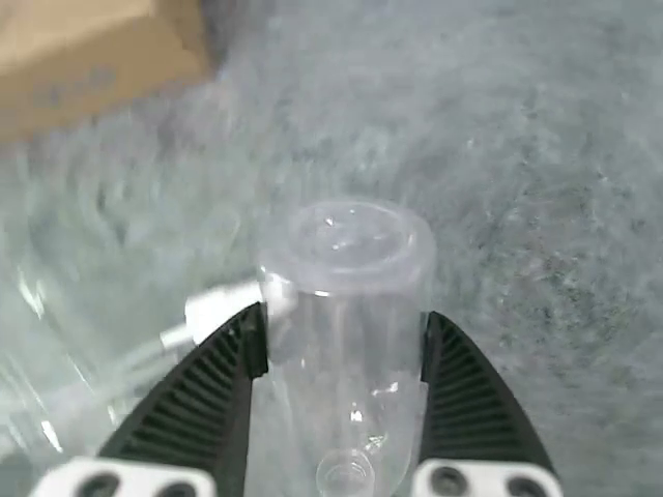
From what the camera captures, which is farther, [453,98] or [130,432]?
[453,98]

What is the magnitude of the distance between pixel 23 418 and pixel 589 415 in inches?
9.64

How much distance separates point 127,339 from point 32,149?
10.5cm

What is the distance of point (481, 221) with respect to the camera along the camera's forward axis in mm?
200

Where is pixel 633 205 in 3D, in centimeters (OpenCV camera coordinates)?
(12.1, -1.8, 19.4)

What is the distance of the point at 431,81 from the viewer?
211 mm

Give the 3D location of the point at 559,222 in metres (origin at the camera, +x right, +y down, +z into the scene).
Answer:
(0.092, -0.011, 0.197)

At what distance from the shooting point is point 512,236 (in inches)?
7.80

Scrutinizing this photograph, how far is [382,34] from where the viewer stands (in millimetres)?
217

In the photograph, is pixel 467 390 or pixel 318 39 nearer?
pixel 467 390

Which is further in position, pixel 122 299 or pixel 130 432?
pixel 122 299

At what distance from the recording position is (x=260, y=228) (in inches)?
8.29

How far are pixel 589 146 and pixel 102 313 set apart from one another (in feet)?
0.746

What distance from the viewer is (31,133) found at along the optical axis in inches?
8.90

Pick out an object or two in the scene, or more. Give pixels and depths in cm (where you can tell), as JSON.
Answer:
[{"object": "grey carpet", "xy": [539, 155], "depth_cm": 20.2}, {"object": "cardboard box", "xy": [94, 48]}, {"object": "clear bottle", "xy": [347, 300]}]

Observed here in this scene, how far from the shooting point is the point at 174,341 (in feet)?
0.685

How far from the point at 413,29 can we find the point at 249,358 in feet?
0.564

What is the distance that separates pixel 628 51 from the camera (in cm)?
20.4
